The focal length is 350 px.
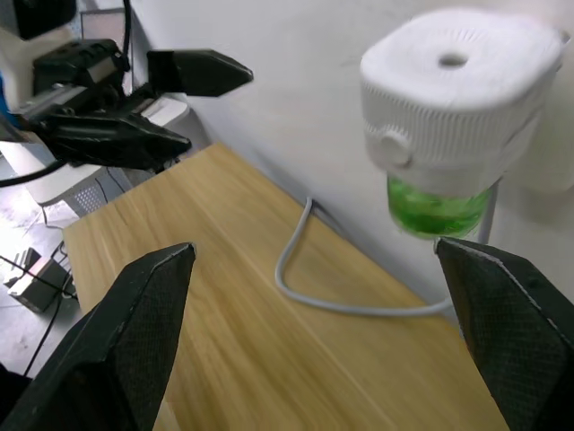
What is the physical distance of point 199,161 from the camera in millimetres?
564

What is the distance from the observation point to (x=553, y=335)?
0.199 feet

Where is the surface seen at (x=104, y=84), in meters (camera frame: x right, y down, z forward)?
(-0.109, -0.077, 0.207)

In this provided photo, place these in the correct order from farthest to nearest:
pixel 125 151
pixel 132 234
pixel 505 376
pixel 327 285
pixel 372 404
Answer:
1. pixel 132 234
2. pixel 327 285
3. pixel 372 404
4. pixel 125 151
5. pixel 505 376

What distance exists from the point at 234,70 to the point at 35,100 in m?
0.111

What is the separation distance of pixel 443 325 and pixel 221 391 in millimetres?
197

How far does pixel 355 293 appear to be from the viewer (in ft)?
1.097

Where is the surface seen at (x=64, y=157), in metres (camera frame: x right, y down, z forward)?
(-0.121, -0.031, 0.189)

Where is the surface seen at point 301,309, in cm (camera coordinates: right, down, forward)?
(1.4, 9.1, 33.3)

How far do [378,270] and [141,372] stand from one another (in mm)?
306

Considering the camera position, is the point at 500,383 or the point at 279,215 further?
the point at 279,215

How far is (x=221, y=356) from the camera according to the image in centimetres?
31.7

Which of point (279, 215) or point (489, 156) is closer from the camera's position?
point (489, 156)

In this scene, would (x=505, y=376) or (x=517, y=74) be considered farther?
(x=517, y=74)

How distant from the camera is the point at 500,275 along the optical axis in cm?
7.5

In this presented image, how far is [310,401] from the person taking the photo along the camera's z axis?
10.72 inches

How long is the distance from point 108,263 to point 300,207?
0.247 metres

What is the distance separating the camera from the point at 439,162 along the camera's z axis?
4.54 inches

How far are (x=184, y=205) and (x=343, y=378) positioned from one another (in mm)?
320

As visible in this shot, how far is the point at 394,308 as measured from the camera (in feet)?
1.041

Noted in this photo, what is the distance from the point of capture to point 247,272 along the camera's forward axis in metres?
0.382

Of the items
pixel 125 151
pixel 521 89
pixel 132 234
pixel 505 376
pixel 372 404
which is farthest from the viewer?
pixel 132 234

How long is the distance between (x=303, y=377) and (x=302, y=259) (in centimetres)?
12.3
